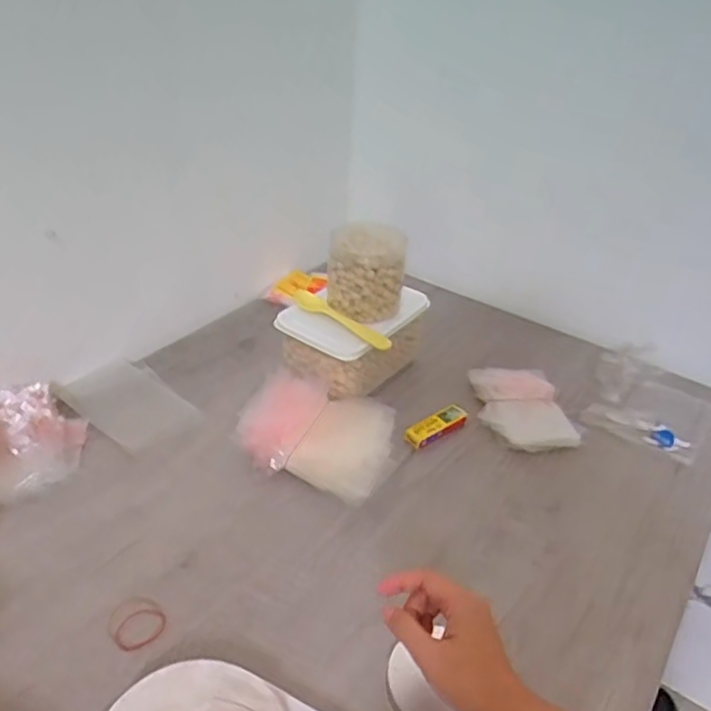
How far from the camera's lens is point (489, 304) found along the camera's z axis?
106.8cm

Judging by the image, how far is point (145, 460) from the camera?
718 mm

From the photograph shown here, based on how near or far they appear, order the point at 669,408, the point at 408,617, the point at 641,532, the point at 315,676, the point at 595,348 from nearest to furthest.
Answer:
the point at 408,617 < the point at 315,676 < the point at 641,532 < the point at 669,408 < the point at 595,348

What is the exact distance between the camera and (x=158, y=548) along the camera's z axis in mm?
613

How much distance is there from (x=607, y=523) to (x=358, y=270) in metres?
0.400

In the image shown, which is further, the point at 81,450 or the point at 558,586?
the point at 81,450

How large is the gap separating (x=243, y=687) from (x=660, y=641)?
14.52 inches

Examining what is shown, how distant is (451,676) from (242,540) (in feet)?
0.902

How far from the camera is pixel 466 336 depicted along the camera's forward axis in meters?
0.948

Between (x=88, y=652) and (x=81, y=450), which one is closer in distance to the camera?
(x=88, y=652)

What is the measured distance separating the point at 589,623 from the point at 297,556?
11.01 inches

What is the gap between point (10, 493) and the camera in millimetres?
637

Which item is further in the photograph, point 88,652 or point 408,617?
point 88,652

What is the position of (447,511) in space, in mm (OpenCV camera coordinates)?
(100, 168, 687)

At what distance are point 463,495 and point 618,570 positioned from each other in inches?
6.71

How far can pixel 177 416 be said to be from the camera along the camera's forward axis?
783 millimetres

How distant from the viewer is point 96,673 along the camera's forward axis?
51.5 cm

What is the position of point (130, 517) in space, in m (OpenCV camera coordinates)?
(-0.227, 0.163, 0.641)

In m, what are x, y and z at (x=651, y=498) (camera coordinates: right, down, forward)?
(0.338, 0.163, 0.726)

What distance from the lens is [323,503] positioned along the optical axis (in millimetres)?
676

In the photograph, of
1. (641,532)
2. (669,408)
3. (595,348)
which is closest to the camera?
(641,532)

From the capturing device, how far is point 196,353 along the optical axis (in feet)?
2.957

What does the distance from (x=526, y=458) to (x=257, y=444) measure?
321 millimetres
